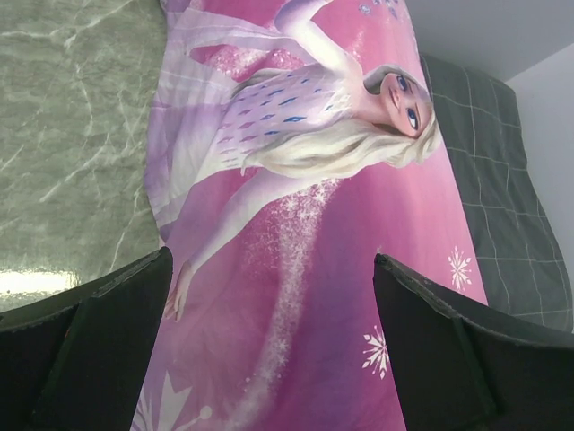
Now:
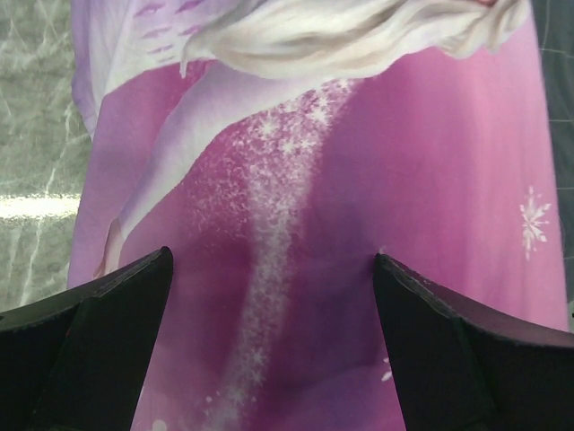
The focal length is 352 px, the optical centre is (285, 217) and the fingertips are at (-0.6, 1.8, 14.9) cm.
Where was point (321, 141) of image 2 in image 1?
[321, 212]
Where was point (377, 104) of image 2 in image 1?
[352, 192]
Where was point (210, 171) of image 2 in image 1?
[257, 228]
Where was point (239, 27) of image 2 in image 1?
[276, 151]
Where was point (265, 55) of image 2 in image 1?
[290, 165]
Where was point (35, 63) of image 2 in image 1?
[119, 160]
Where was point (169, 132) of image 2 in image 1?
[231, 206]
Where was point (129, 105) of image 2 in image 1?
[206, 190]
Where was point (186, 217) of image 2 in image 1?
[241, 255]
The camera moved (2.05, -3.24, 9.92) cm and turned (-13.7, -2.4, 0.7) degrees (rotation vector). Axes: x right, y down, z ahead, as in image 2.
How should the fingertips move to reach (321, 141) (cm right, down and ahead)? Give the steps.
In image 1: (321, 212)
Lens distortion: small, but there's too little parallax to triangulate reliably
Depth by eye: about 14.5 cm
Right of the camera = (x - centre x) * depth / focal length = (321 - 285) * 14.5 / 352 = 1.5 cm
Down from the camera = (y - centre y) * depth / focal length = (141 - 217) * 14.5 / 352 = -3.1 cm
Offset = (right, down, depth) - fingertips = (1.5, -3.1, 14.5) - (-0.6, 1.8, 14.9) = (2.1, -4.9, -0.4) cm
Would the fingertips close on that exact spot? no
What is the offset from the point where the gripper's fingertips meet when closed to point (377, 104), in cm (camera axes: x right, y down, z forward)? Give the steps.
In image 1: (352, 192)
Lens distortion: small
Without the rotation = (352, 192) rotated by (13.7, 2.4, -0.7) degrees = (370, 103)
Disparity in x = 370 - 377 = -7 px, too small to triangulate
Depth by eye: about 14.9 cm
Right of the camera = (x - centre x) * depth / focal length = (377 - 285) * 14.9 / 352 = 3.9 cm
Down from the camera = (y - centre y) * depth / focal length = (104 - 217) * 14.9 / 352 = -4.8 cm
Offset = (right, down, depth) - fingertips = (3.9, -4.8, 14.9) - (-0.6, 1.8, 14.9) = (4.5, -6.6, 0.0) cm
Would the fingertips close on that exact spot? no
